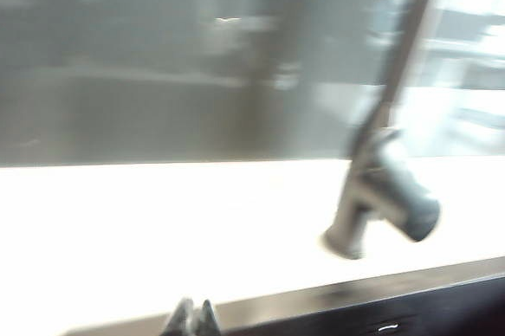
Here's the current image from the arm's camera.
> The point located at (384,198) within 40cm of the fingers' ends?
yes
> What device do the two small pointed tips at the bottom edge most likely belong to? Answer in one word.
Gripper
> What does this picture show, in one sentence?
It is a motion-blurred view of a bright white surface with a slanted grey pole-like object and an angled cylinder on the right.
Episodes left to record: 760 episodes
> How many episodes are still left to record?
760 episodes
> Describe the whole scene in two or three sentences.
A bright, overexposed white surface stretches across the view, with a blurry grey area behind it. On the right, a slanted grey pole has a thick, dark-ended cylindrical piece angled off its lower part. A dark strip runs along the bottom right, and two small pointed tips poke up at the bottom edge.
